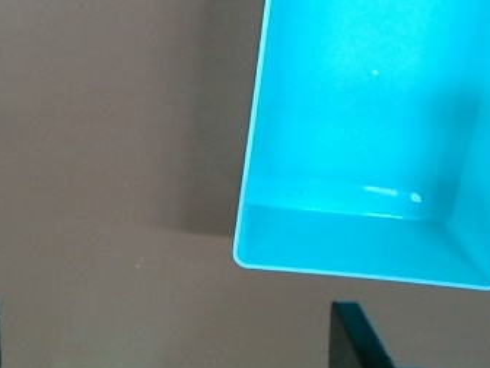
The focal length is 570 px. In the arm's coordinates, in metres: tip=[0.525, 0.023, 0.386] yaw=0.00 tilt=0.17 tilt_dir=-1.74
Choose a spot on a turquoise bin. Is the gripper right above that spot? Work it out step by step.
Turquoise bin: at (426, 9)
Where the gripper would land: (203, 56)
Error right in the picture ≈ 0.207 m
Error up in the picture ≈ 0.043 m
Picture right, in the arm's axes = (cos(yaw), sin(yaw)) = (cos(0.00), sin(0.00)) = (1.000, 0.000)
Picture up, in the arm's axes = (-sin(yaw), cos(yaw)) = (0.000, 1.000)
Move = error right × picture right + error up × picture up = 0.207 × (1.000, 0.000) + 0.043 × (0.000, 1.000) = (0.207, 0.043) m
New position = tip + move = (0.525, 0.023) + (0.207, 0.043) = (0.732, 0.066) m
Length of the move = √(0.207² + 0.043²) = 0.211 m
Lined up (within 0.02 m)? 0.211 ≥ 0.02, so no
